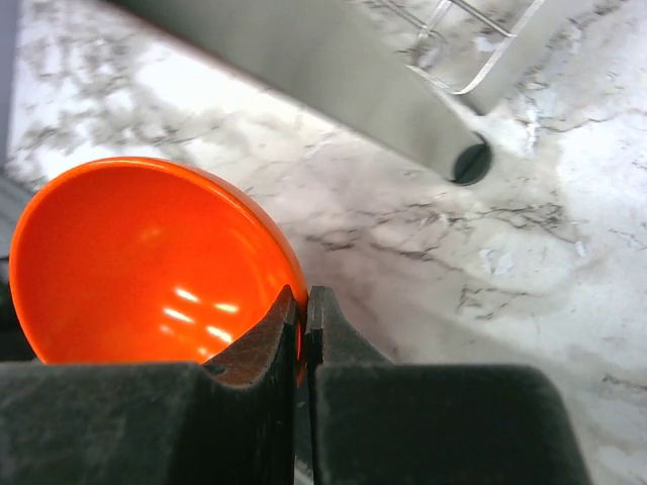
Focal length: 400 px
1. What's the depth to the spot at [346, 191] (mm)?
210 mm.
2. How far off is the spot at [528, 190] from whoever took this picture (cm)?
16.3 cm.
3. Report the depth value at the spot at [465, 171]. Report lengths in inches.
6.7 in.
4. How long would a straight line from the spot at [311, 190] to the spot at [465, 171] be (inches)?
3.3 in.
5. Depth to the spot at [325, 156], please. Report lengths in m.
0.216 m.
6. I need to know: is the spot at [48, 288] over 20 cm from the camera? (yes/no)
No.
